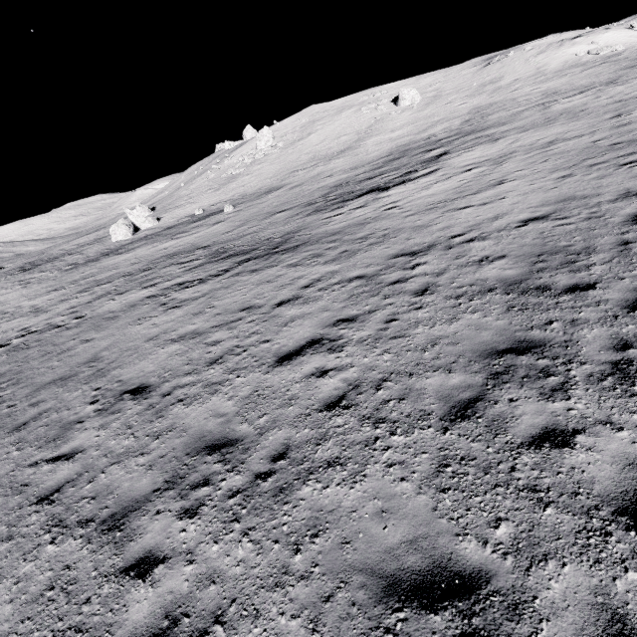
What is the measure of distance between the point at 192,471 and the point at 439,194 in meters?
15.5

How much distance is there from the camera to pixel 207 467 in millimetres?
5574

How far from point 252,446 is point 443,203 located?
43.3ft

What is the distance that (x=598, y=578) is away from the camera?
2.98 m

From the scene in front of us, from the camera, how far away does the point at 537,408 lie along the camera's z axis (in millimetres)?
4637

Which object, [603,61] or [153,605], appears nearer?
[153,605]

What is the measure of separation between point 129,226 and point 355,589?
4656 cm

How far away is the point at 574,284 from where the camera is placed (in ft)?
22.5

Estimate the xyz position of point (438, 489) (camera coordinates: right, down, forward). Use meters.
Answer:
(1.54, 2.20, 4.10)

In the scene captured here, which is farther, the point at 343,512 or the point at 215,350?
the point at 215,350

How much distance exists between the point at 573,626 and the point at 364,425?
3059 millimetres

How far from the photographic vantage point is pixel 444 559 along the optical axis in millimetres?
3453

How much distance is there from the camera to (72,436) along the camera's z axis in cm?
766

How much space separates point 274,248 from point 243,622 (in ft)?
48.3

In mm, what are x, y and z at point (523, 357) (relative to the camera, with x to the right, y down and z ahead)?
(3557, 684, 5539)

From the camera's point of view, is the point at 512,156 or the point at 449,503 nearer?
the point at 449,503

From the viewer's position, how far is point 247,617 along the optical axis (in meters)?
3.54

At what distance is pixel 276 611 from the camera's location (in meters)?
3.51

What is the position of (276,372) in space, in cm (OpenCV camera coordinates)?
(-98, 125, 736)

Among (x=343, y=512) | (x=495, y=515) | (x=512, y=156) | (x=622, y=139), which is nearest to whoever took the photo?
(x=495, y=515)

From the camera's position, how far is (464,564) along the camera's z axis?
3365 millimetres

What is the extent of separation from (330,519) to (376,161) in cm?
3181

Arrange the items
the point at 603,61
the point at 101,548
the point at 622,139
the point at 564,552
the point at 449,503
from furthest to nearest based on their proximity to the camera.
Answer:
1. the point at 603,61
2. the point at 622,139
3. the point at 101,548
4. the point at 449,503
5. the point at 564,552
